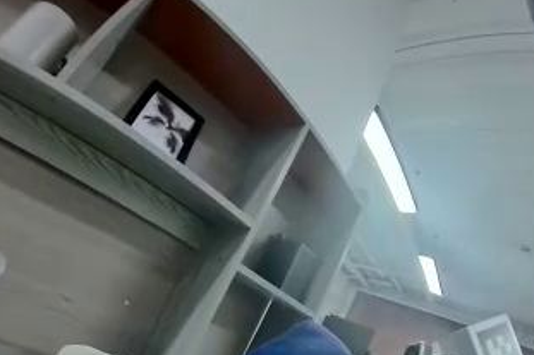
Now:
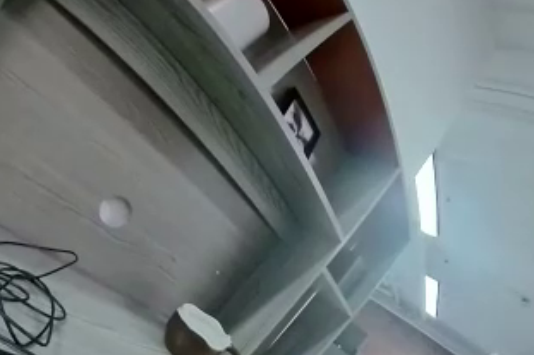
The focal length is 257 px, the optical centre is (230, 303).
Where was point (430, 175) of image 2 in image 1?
[389, 151]
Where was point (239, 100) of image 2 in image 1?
[58, 107]
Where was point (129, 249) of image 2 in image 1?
[15, 298]
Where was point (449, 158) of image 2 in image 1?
[402, 130]
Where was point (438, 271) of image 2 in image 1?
[430, 248]
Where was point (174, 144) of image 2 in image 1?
[30, 178]
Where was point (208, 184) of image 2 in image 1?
[80, 208]
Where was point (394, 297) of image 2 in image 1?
[395, 287]
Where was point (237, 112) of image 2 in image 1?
[69, 121]
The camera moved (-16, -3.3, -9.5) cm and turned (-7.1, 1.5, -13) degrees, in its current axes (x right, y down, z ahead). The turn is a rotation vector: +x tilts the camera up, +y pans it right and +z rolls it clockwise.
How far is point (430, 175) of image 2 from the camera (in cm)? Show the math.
In image 1: (389, 151)
Lens distortion: too large to triangulate
Estimated depth: about 166.3 cm
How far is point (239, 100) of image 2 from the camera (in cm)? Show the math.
In image 1: (58, 107)
Lens distortion: too large to triangulate
Estimated depth: about 28.4 cm
